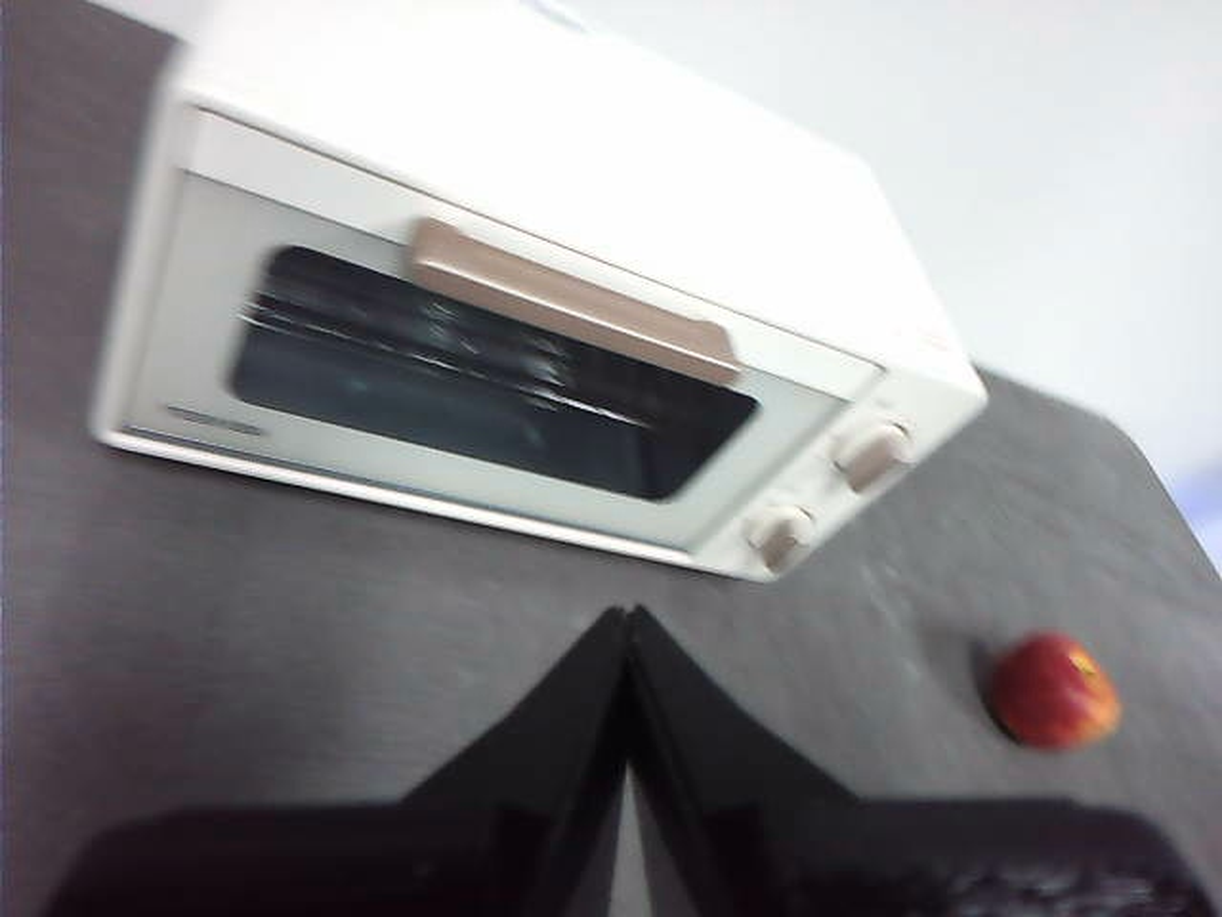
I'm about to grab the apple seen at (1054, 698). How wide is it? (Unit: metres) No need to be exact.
0.07 m.
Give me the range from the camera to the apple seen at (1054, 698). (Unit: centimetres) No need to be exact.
57 cm.
